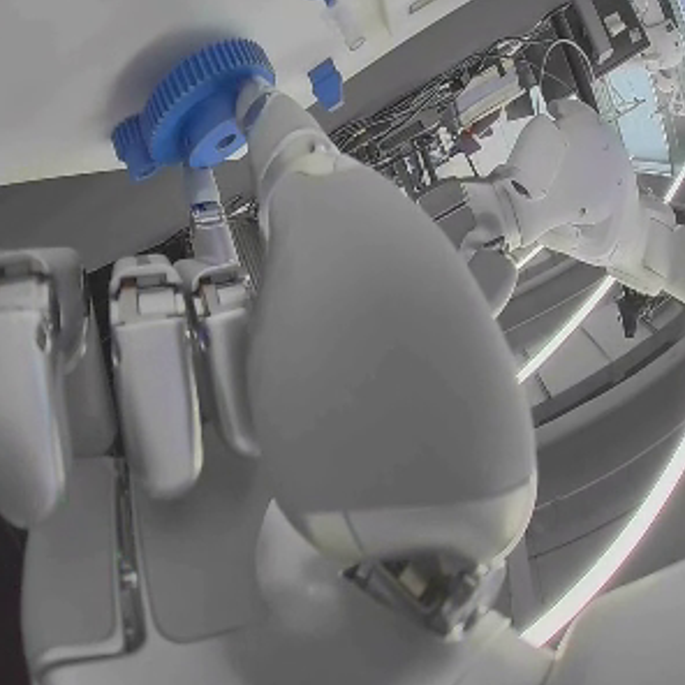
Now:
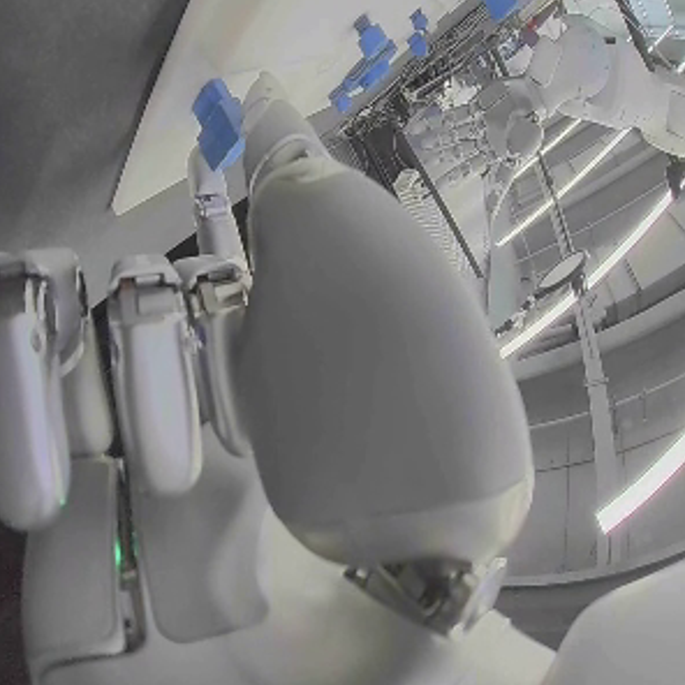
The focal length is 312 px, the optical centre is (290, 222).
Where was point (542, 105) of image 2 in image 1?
[516, 228]
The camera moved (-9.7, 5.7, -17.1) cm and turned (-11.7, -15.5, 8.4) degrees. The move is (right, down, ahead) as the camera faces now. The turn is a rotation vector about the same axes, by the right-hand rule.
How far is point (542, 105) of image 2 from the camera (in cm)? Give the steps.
In image 1: (516, 228)
Lens distortion: too large to triangulate
Depth by eye ≈ 32.7 cm
